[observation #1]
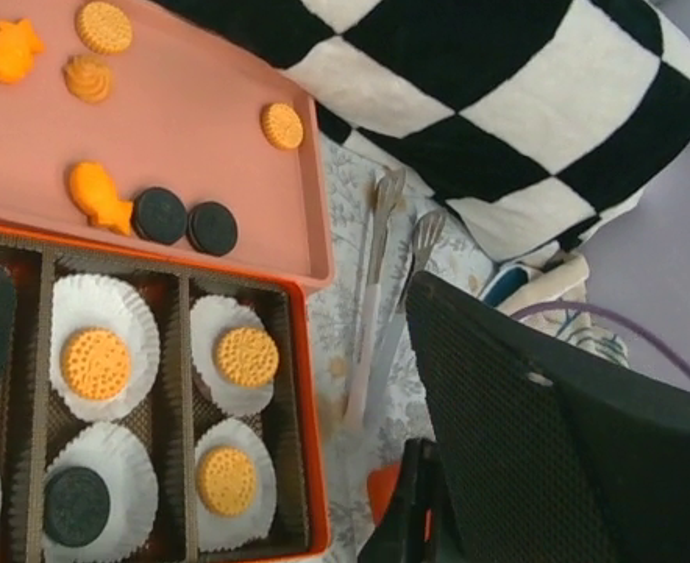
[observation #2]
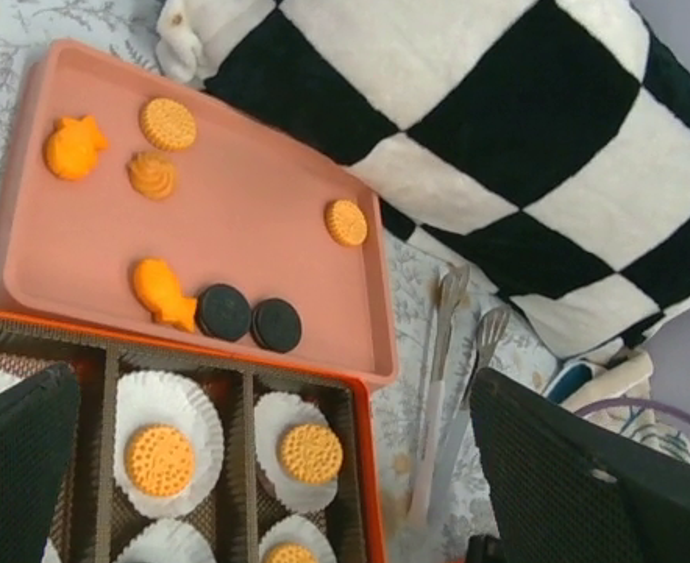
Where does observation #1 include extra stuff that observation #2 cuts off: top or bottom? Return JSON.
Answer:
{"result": "bottom"}
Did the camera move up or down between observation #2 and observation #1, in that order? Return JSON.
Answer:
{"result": "down"}
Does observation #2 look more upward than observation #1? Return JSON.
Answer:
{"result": "yes"}
